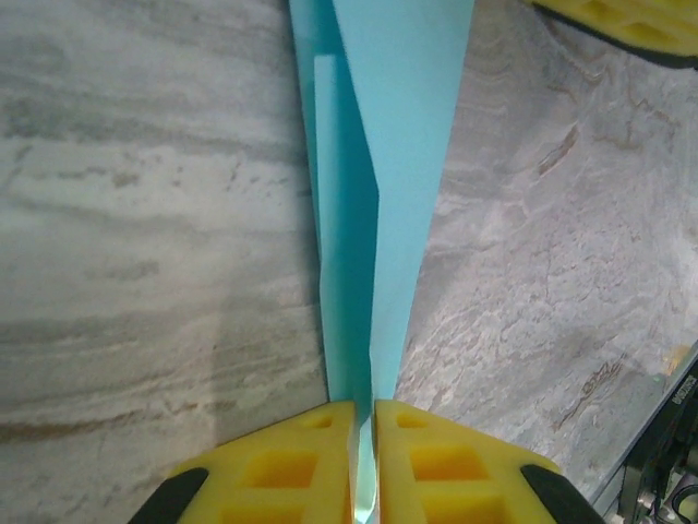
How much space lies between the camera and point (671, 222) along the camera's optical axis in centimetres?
21.8

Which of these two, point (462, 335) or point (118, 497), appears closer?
point (118, 497)

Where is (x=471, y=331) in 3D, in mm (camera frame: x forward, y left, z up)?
(117, -32, -19)

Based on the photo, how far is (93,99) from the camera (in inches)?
2.01

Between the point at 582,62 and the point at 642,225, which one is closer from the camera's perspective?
the point at 582,62

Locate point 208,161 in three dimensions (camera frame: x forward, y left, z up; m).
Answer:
(0.061, 0.021, 0.015)

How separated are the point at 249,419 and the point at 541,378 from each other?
119 mm

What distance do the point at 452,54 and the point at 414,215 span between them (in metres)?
0.033

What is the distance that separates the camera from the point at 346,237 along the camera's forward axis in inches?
3.11

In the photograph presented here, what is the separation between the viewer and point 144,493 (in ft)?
0.219

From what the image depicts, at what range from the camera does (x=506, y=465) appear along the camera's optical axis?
0.063 metres

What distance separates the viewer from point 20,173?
0.158ft

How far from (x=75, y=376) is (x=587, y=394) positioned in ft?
0.668

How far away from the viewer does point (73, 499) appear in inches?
2.36

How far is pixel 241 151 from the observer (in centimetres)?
6.4

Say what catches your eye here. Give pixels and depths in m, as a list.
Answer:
- narrow tapering strip (398, 131): 0.081 m

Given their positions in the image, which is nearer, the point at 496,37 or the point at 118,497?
the point at 118,497

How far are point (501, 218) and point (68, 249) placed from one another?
0.097m
